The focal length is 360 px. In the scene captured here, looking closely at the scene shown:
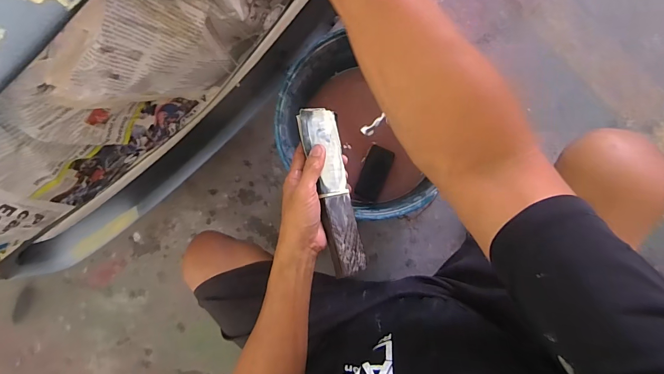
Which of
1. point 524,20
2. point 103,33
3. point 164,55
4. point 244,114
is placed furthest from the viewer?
point 524,20

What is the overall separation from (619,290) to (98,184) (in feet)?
1.899

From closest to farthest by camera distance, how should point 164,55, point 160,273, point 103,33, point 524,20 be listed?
point 103,33 < point 164,55 < point 524,20 < point 160,273

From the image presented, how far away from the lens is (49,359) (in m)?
1.004

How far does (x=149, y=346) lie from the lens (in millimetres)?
962

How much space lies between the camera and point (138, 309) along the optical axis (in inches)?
37.50

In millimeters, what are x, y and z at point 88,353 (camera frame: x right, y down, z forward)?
(-665, 455, 984)

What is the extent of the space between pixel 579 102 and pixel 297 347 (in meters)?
0.826

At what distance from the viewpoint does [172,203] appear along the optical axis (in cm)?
92.0

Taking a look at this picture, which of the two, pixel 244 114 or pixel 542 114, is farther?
pixel 542 114

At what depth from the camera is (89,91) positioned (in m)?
0.327

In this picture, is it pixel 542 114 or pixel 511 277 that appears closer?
pixel 511 277

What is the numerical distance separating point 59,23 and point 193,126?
44.0 centimetres

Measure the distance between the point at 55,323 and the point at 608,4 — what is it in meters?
1.602

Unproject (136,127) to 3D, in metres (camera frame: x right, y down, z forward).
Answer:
(-0.241, -0.074, 0.443)

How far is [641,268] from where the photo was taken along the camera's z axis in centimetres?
20.3

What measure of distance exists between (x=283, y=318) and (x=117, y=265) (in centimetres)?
71.9

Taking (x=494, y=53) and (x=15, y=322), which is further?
(x=15, y=322)

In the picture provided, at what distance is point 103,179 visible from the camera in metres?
0.506

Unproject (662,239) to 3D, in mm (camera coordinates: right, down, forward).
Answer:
(766, 122, 833)

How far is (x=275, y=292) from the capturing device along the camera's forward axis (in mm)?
459

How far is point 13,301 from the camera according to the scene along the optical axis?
0.991 metres

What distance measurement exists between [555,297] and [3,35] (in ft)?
1.310
